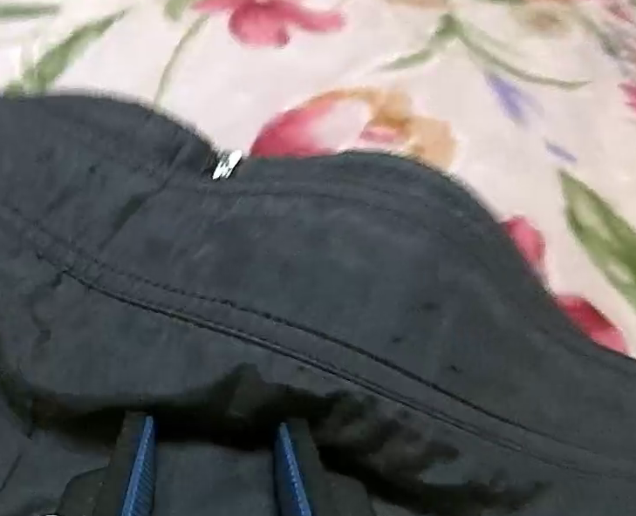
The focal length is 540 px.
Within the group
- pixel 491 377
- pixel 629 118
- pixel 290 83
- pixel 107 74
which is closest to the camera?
pixel 491 377

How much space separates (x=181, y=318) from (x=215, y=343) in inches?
0.43

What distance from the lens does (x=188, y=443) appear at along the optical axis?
0.11 metres

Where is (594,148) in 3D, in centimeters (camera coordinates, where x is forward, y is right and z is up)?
(32.8, 19.1, 7.5)

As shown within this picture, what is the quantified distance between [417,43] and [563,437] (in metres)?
0.29

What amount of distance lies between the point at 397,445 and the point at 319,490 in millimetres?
32

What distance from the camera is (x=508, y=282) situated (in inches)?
5.92

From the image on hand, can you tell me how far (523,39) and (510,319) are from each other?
14.28 inches

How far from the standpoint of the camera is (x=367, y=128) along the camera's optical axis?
0.27 m

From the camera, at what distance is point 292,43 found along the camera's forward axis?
0.31 m

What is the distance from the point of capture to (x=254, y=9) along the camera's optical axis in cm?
33.0

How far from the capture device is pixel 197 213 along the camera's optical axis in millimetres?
141

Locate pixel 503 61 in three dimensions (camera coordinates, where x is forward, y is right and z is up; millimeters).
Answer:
(372, 145, 147)

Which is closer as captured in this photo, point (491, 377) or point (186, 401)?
point (186, 401)

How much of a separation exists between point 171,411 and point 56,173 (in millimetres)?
86

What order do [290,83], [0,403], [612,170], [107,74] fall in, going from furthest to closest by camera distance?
[612,170]
[290,83]
[107,74]
[0,403]

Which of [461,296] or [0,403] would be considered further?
[461,296]

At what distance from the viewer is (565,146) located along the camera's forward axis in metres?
0.32

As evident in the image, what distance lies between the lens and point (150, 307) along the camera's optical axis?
0.12 metres

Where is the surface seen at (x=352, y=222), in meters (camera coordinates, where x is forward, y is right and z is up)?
(0.132, 0.009, 0.009)

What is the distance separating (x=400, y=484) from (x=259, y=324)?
0.168ft

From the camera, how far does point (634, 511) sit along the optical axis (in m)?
0.14

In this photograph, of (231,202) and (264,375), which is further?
(231,202)
